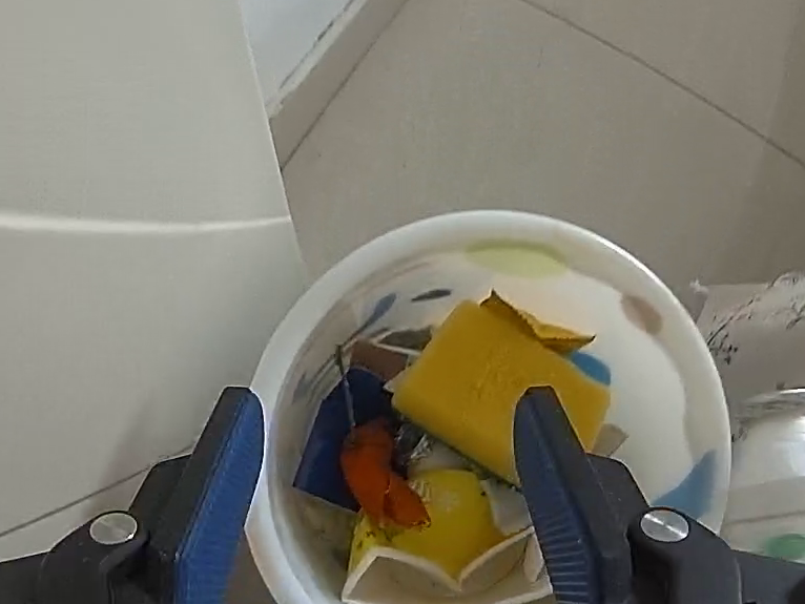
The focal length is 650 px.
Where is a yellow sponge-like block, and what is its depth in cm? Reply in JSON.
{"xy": [496, 382], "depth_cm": 26.7}
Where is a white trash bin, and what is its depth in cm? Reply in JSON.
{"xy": [663, 402], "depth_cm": 24.3}
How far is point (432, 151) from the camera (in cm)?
58.4
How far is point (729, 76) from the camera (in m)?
0.638
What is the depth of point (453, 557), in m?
0.256
